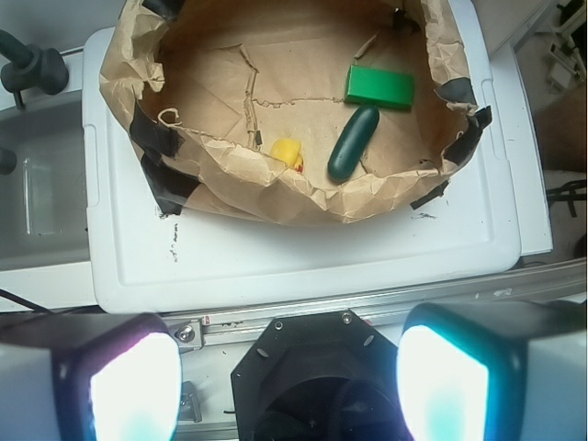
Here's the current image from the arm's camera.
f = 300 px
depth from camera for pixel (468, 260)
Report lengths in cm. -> 28.3 cm from the camera.
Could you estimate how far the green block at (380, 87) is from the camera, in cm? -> 28.0 cm.
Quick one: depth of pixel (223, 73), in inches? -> Maybe 11.8 in.
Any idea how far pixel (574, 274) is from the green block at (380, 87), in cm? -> About 27.9 cm, straight-line.
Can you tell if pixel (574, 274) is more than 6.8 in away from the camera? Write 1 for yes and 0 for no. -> 1
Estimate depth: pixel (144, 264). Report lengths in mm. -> About 292 mm.
